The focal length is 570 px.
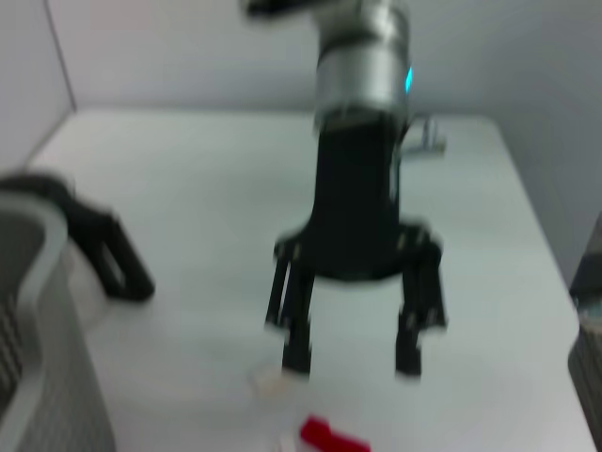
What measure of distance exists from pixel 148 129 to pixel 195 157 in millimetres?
106

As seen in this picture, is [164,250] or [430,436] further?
[164,250]

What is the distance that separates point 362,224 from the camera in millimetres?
322

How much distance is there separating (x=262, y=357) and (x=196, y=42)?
0.488 m

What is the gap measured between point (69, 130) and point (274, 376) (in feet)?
1.636

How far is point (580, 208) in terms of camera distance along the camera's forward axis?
2.975 feet

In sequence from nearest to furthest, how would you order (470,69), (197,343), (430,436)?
(430,436) → (197,343) → (470,69)

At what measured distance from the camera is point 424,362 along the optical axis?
45.3 centimetres

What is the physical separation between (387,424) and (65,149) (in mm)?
537

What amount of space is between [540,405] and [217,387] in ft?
0.778

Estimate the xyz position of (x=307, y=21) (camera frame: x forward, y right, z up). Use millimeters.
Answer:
(759, 16, 274)

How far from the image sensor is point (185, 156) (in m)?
0.715

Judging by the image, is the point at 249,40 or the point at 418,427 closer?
the point at 418,427

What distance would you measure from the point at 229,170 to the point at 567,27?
0.465 m

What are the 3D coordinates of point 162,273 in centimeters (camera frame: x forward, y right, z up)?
(54.3, -12.5, -4.2)

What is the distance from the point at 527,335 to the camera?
472 millimetres

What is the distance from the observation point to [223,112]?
0.813 metres

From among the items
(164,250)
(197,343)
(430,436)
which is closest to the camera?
(430,436)

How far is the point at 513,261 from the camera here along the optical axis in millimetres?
547

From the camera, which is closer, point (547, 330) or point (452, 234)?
point (547, 330)

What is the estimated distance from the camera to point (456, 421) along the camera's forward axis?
0.411 meters

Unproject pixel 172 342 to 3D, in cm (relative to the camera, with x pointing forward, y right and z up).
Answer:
(47.4, -10.1, -9.3)

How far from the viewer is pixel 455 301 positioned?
0.505 meters
